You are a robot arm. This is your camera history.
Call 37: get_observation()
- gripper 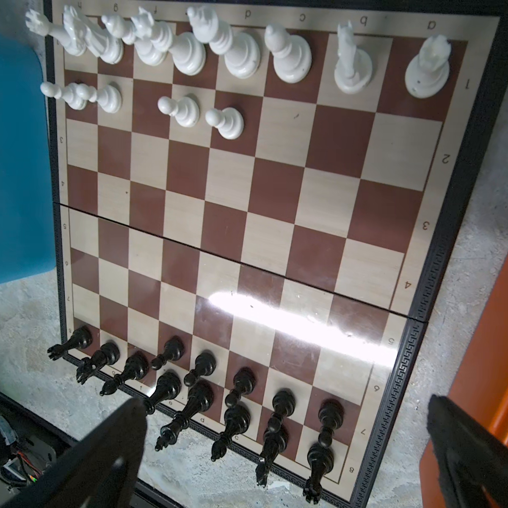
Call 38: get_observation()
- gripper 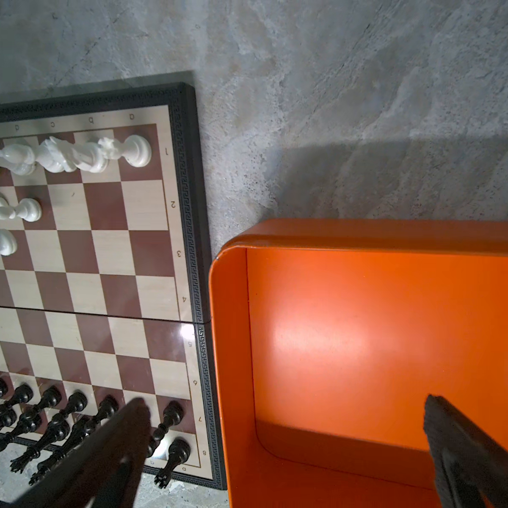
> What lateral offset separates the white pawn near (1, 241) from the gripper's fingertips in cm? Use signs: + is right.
-21.2
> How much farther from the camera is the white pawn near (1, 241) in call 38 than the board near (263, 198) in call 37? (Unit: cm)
4.4
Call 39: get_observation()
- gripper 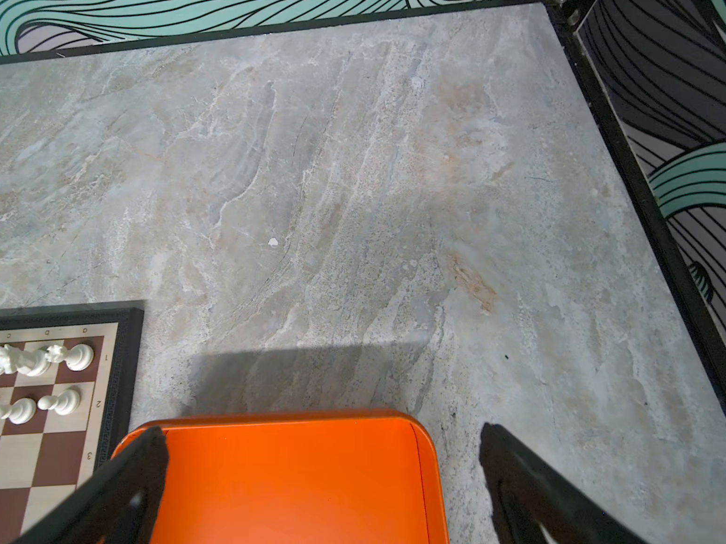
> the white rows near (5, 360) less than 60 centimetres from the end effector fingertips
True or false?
True
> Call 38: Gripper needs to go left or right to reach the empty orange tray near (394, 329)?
right
